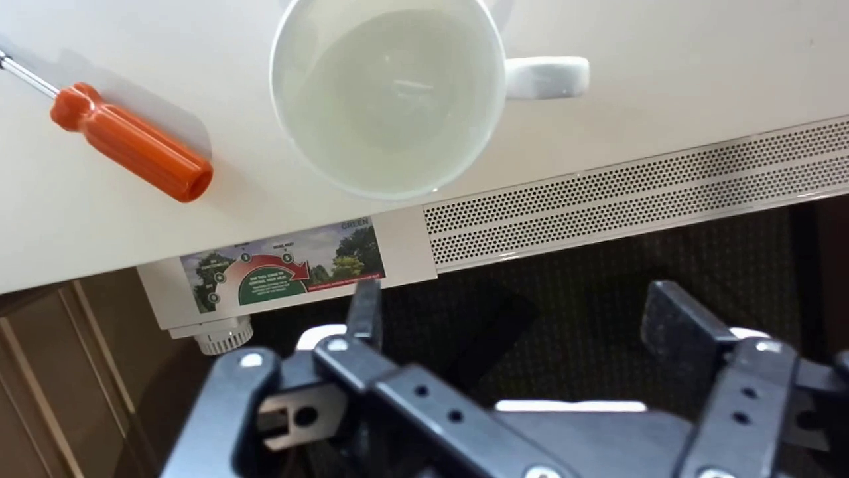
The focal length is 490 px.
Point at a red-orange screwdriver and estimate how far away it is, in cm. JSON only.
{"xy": [136, 146], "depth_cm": 27.1}
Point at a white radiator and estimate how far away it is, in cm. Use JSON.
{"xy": [637, 199], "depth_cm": 47.5}
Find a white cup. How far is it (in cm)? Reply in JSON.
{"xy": [391, 99], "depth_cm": 27.9}
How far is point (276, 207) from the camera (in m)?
0.32
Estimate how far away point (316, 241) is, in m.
0.48
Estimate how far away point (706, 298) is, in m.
1.23
